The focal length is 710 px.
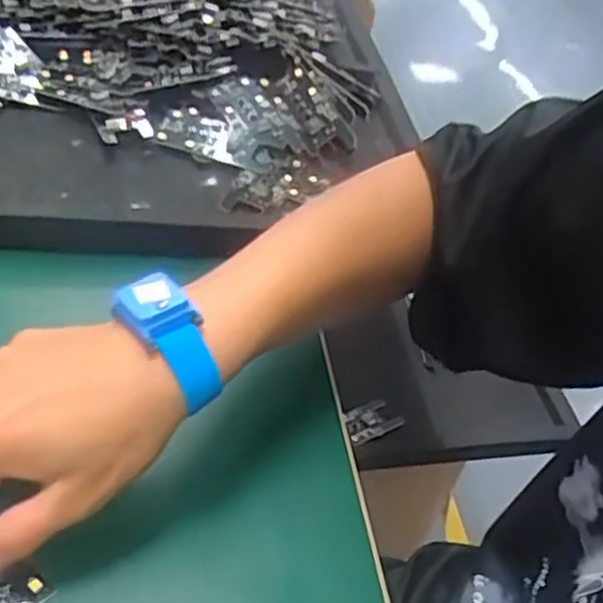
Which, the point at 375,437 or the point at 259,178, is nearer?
the point at 259,178

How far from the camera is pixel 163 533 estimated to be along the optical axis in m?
0.346

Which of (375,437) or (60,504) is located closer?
(60,504)

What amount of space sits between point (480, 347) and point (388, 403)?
0.302 m

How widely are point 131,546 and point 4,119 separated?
1.292 feet

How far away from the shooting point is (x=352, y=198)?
41.2 cm

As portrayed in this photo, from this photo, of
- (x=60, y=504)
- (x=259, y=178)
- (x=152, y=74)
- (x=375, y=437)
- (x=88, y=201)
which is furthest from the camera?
(x=375, y=437)

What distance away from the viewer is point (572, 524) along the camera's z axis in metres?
0.376

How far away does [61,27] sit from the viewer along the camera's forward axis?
66.1 cm

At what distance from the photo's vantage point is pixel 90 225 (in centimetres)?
48.0

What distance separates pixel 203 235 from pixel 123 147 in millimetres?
127

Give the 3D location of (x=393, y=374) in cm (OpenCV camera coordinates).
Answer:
(9.0, 7.8, 74.9)

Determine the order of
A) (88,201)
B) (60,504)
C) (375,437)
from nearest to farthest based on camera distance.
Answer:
(60,504) < (88,201) < (375,437)

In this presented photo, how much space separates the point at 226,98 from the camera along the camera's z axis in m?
0.620

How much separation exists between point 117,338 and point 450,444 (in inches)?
18.59

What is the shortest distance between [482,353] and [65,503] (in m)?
0.261

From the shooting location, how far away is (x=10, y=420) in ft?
0.918

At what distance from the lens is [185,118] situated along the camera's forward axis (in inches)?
23.56

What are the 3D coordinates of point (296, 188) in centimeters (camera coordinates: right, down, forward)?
(-0.7, -8.0, 56.9)

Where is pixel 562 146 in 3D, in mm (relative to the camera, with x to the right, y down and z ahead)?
(119, -68, 382)

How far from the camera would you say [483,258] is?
1.319 feet

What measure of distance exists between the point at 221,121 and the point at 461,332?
10.62 inches

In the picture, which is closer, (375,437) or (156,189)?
(156,189)
